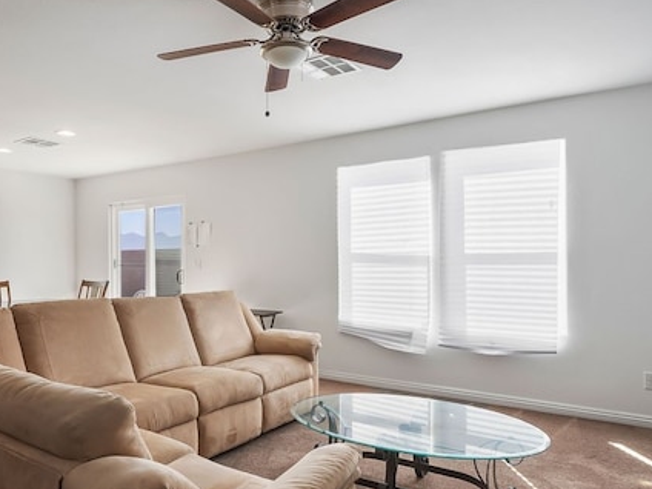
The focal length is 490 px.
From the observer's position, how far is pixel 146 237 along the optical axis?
654 cm

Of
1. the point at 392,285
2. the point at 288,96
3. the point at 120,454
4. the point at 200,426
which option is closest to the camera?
the point at 120,454

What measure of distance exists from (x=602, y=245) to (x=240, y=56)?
297 cm

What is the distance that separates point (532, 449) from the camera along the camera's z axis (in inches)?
83.5

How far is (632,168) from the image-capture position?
3.82 m

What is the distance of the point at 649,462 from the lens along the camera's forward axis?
3.02 metres

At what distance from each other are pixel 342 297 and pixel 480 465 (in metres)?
2.36

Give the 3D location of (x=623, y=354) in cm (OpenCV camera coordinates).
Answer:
(219, 82, 379)

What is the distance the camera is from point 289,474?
1.33 metres

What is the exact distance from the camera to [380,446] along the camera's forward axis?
2117mm

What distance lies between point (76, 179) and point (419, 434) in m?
6.60

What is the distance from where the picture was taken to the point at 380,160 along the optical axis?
4.84 m

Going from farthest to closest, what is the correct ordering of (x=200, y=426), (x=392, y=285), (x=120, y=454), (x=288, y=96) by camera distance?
(x=392, y=285) > (x=288, y=96) > (x=200, y=426) > (x=120, y=454)

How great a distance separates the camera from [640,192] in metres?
3.79

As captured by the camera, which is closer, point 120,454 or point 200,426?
point 120,454

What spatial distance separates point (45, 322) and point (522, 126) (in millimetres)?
3802

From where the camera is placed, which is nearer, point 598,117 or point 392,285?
point 598,117

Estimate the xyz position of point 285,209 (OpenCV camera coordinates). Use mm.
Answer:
(-456, -370, 5369)

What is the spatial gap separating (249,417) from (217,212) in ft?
10.8

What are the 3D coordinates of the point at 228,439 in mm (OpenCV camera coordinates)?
(-596, 1184, 2883)

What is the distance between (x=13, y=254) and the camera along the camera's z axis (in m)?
6.27

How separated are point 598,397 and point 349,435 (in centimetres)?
254
